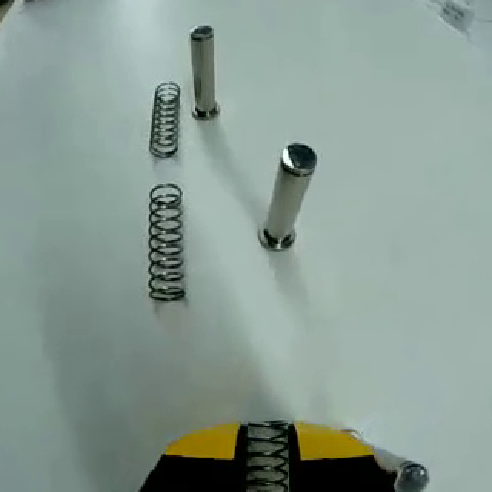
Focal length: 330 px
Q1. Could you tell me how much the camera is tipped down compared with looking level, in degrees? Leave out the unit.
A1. 66

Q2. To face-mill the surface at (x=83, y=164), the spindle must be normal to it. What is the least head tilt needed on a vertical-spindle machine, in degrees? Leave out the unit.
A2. 0

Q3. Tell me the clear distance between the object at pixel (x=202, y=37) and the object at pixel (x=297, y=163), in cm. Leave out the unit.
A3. 7.9

